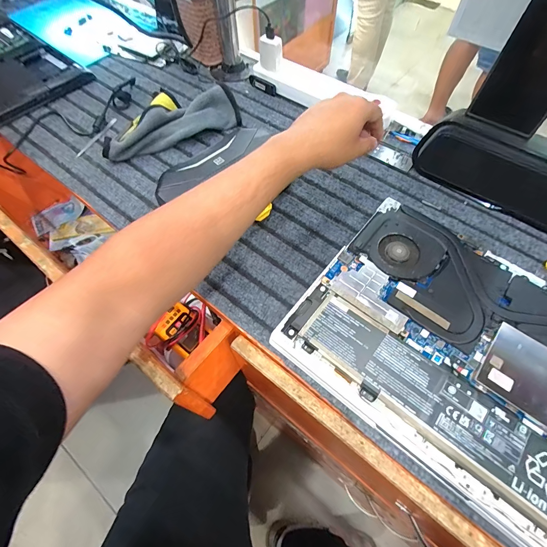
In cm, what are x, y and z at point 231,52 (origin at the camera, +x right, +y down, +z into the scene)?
(-7.8, -41.7, 58.7)

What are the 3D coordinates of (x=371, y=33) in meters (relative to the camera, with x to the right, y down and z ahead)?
(0.472, -1.154, 1.497)

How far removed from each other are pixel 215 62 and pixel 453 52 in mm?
1333

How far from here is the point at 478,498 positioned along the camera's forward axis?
0.262m

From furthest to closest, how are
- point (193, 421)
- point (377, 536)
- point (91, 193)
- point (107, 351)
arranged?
point (377, 536), point (193, 421), point (91, 193), point (107, 351)

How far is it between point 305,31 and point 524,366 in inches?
75.18

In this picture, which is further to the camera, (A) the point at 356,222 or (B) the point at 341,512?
(B) the point at 341,512

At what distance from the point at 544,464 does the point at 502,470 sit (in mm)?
37

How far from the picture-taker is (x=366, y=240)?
381 millimetres

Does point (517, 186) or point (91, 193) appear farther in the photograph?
point (91, 193)

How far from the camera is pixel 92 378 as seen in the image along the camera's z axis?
9.09 inches

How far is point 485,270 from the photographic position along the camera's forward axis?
0.360m

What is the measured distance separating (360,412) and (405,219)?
0.241 m

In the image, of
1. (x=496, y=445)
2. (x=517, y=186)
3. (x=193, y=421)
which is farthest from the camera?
(x=193, y=421)

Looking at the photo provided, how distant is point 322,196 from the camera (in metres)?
0.452

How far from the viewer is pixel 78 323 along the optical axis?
23.0cm

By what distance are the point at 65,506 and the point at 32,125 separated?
1.037m

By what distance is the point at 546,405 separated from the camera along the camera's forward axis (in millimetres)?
287

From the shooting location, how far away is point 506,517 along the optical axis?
0.839ft

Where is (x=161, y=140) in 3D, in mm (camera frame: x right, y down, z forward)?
(-181, -215, 502)

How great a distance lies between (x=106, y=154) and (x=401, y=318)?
47.4 cm

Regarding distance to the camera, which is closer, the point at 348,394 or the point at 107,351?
the point at 107,351

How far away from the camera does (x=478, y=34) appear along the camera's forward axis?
0.397 meters
